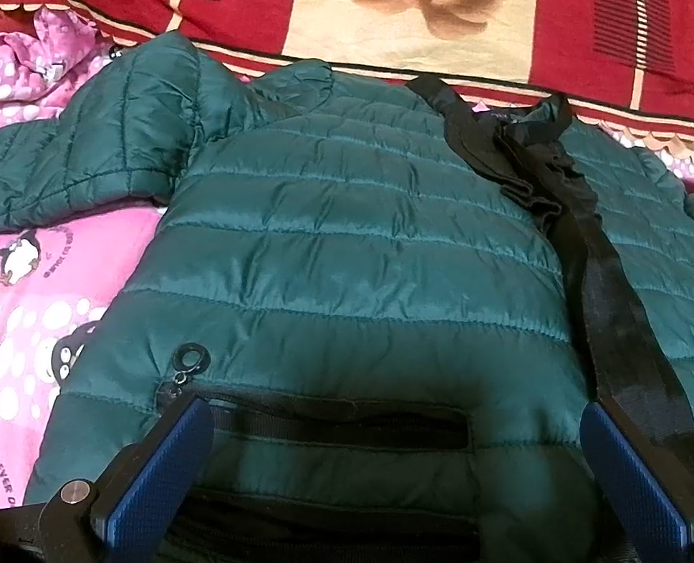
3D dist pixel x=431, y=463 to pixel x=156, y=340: 11cm
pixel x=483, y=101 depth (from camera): 43cm
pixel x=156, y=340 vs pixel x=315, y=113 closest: pixel x=156, y=340
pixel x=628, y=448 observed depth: 8cm
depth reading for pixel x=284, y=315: 17cm
